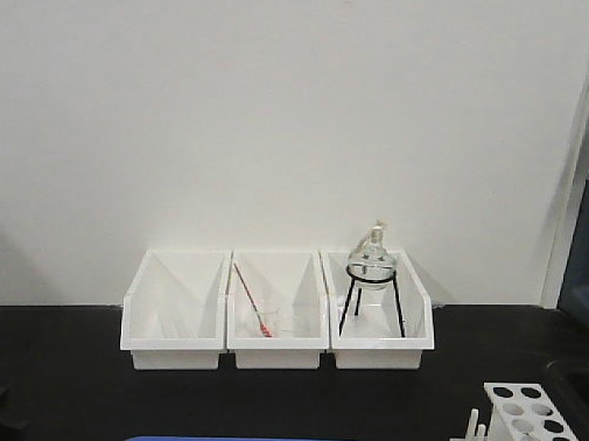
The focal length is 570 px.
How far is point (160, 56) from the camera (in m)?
0.911
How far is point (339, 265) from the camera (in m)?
1.039
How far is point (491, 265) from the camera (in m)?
1.059
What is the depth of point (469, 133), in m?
0.967
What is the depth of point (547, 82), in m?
0.929
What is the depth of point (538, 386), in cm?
70.8
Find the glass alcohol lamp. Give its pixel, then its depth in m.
(370, 263), 0.937 m
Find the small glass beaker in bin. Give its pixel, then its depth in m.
(268, 319), 1.015 m
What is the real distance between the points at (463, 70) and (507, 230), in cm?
30.0
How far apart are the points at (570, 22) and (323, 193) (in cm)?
45.8
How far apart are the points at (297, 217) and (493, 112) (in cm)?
36.9
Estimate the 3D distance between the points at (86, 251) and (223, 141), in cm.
32.2
